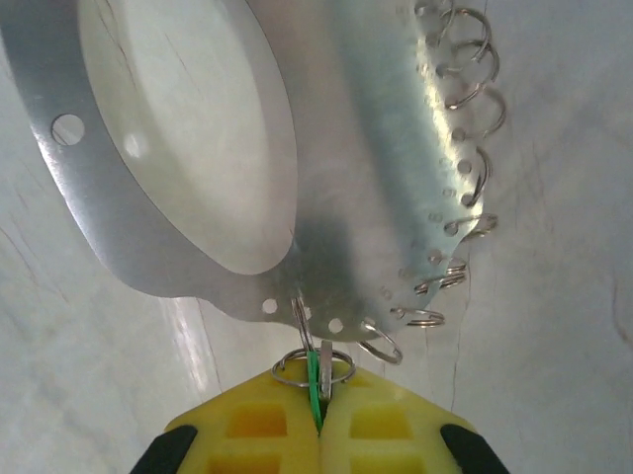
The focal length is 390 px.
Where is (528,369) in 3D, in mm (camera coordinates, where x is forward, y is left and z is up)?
(137, -77, -47)

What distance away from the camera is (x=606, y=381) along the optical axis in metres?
0.14

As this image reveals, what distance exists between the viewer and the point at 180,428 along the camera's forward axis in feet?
0.21

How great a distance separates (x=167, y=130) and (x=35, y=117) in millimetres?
43

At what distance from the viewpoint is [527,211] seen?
0.13m

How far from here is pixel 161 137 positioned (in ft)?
0.42

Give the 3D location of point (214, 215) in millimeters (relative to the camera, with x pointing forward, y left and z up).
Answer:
(130, 33, 8)

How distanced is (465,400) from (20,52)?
0.19m

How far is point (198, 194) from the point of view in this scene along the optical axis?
0.13 metres

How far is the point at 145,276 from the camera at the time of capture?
132 millimetres

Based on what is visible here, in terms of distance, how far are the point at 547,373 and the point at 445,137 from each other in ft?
0.30

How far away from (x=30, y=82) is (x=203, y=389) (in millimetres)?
117

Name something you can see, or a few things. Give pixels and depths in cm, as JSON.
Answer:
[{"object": "green key", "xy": [315, 387], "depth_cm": 7.6}]

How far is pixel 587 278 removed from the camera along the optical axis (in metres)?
0.13

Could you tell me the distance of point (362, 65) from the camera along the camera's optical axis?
0.12 meters
